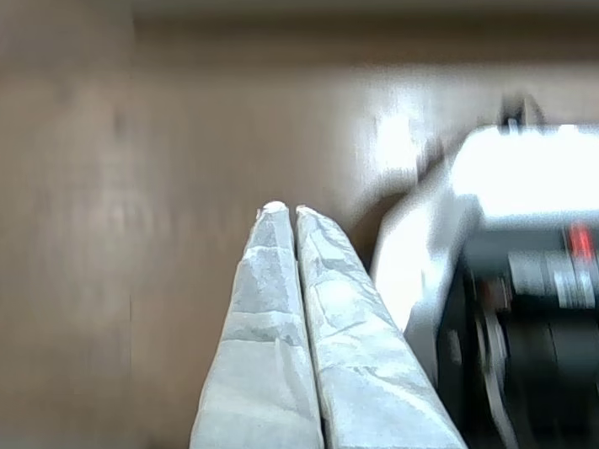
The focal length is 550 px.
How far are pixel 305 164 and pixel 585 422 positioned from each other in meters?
0.53

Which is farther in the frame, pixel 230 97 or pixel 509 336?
pixel 230 97

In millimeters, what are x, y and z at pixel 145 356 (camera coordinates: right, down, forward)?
(-259, 222, 888)

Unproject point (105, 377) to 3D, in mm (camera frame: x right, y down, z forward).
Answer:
(-327, 259, 886)

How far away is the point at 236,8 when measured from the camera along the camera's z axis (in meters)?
0.89

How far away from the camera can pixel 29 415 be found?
880 mm

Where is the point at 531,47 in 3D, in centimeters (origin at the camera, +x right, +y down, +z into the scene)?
(36.5, -28.0, 92.8)

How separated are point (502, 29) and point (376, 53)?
7.96 inches

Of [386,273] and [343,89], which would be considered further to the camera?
[343,89]

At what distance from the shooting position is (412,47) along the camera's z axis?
36.09 inches

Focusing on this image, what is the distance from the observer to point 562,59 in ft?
3.05

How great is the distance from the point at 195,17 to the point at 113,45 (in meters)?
0.14

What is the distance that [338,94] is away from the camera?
35.76 inches

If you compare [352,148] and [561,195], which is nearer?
[561,195]

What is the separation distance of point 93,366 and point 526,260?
678mm

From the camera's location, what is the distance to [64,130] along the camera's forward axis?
34.79 inches

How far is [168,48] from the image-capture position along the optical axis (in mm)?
895

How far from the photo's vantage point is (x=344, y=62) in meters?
0.91

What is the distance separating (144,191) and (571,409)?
0.68 metres

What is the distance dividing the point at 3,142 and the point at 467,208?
0.73 metres

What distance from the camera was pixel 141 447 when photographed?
0.89 m
